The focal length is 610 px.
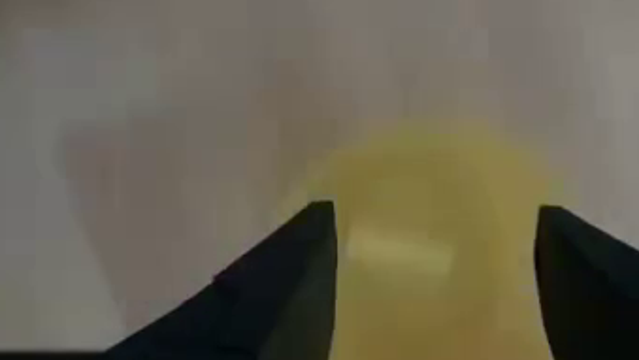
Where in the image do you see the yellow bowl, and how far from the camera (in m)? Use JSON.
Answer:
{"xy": [425, 268], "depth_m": 0.255}

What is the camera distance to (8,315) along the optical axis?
9.68 inches

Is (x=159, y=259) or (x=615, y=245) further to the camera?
(x=159, y=259)

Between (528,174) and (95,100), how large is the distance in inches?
6.88

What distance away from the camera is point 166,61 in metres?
0.23

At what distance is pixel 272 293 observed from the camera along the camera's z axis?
7.4 centimetres

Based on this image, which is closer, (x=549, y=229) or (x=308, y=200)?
(x=549, y=229)

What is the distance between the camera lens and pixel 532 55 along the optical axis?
0.24 m

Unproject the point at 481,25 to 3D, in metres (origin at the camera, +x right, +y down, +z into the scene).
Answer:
(0.066, -0.063, 0.239)

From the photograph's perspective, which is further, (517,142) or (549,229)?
(517,142)

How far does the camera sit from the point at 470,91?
0.24 m

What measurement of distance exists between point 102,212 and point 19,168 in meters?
0.03

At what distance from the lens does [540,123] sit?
249 mm

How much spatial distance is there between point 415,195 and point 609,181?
0.285ft

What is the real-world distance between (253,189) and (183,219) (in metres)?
0.03

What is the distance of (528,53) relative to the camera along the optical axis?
24.3 cm

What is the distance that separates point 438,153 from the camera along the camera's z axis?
9.75 inches

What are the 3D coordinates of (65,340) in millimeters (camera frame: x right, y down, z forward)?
(-97, 61, 250)
